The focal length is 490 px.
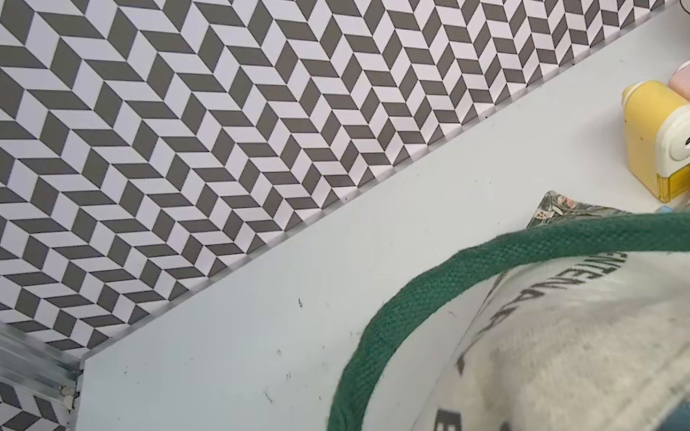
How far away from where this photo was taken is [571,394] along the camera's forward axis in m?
0.07

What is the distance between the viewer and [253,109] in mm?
580

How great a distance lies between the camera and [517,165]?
22.72 inches

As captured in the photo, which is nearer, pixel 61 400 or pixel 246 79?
pixel 246 79

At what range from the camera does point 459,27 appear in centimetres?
57.1

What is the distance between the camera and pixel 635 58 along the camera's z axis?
60.2 cm

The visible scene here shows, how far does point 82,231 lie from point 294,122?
243 mm

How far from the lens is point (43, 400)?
67.5 cm

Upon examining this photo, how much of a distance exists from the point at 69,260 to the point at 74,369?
0.485 ft

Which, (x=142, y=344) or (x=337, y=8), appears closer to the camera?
(x=337, y=8)

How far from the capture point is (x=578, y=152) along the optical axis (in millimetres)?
548

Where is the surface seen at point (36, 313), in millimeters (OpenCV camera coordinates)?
(-321, 101, 658)

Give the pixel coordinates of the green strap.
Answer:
[372,361]

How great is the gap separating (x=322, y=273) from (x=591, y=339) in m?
0.51

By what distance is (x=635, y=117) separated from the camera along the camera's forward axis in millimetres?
394

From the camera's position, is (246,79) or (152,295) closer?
(246,79)

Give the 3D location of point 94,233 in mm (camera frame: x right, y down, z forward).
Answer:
(-252, 18, 621)

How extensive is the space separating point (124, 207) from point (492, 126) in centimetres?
44.4
